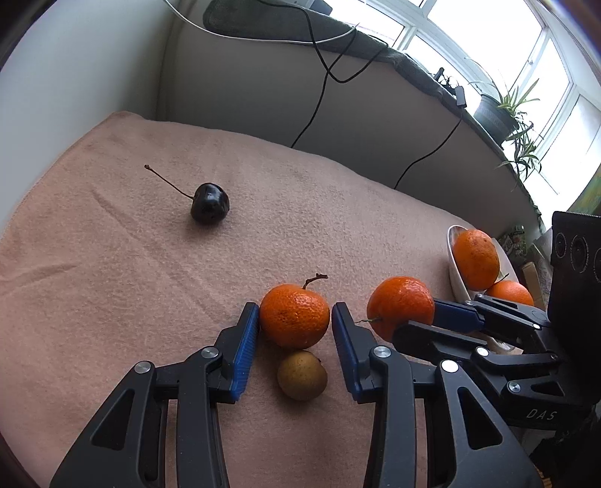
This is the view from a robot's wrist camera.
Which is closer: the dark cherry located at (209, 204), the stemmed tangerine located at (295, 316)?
Closer: the stemmed tangerine

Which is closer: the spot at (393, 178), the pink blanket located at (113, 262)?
Closer: the pink blanket located at (113, 262)

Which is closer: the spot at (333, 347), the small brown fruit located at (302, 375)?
Closer: the small brown fruit located at (302, 375)

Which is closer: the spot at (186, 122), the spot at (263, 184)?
Closer: the spot at (263, 184)

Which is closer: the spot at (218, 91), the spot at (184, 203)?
Closer: the spot at (184, 203)

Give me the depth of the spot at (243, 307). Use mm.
Its depth is about 124 millimetres.

